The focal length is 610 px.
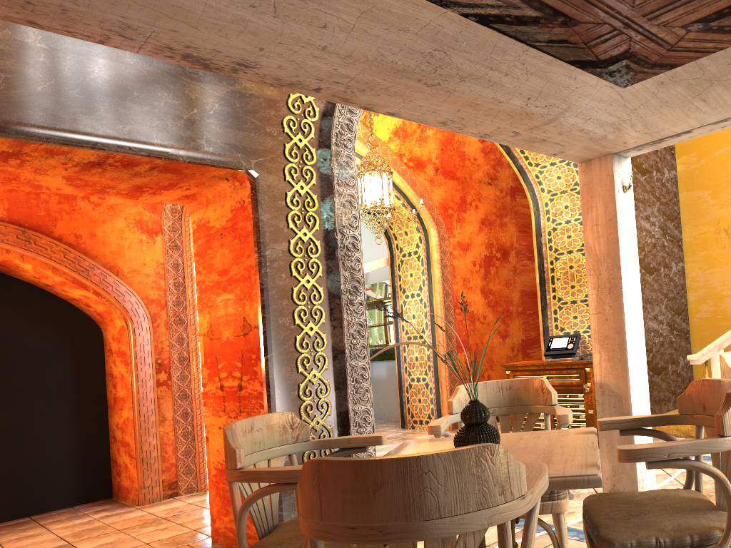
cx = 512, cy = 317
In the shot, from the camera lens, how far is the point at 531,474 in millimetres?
1915

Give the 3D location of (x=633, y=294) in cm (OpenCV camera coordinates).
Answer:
(73, -14, 369)

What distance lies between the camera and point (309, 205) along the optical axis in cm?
446

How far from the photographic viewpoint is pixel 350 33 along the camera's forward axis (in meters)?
2.01

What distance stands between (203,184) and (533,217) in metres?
4.57

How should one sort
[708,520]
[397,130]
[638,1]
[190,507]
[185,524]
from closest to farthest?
[638,1] < [708,520] < [185,524] < [190,507] < [397,130]

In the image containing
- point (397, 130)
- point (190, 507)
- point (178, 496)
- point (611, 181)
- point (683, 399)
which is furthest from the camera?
point (397, 130)

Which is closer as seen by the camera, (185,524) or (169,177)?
(169,177)

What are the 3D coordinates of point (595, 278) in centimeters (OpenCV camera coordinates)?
(51, -24, 373)

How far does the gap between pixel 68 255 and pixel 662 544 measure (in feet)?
21.0

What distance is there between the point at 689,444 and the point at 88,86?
3807 mm

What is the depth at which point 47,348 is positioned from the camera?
21.3ft

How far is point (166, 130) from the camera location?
3.78 metres

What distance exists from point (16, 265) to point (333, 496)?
6204 mm

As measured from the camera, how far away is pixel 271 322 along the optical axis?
4200 millimetres

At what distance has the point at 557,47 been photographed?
7.85 ft

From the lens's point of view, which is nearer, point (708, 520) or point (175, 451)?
point (708, 520)

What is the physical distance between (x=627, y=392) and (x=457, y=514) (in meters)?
2.21

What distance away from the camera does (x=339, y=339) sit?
458 centimetres

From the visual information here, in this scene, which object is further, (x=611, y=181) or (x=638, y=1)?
(x=611, y=181)

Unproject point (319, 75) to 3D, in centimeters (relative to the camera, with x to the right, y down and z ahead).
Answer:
(-72, -89, 223)

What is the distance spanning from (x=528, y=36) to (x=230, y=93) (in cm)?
271

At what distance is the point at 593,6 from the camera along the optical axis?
6.93 ft
